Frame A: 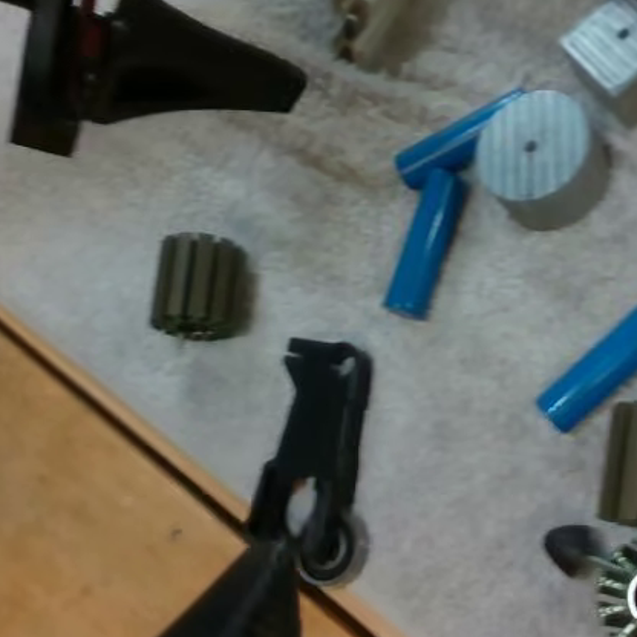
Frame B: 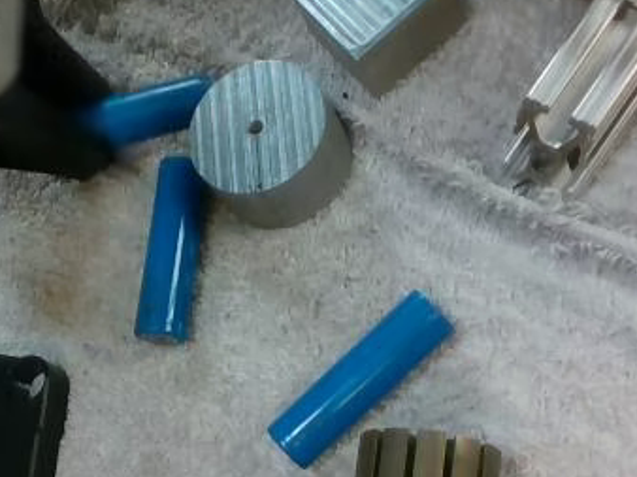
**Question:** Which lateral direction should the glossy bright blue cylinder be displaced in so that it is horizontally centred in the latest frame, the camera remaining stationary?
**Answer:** Right.

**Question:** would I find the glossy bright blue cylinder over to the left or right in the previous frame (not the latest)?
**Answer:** Right.

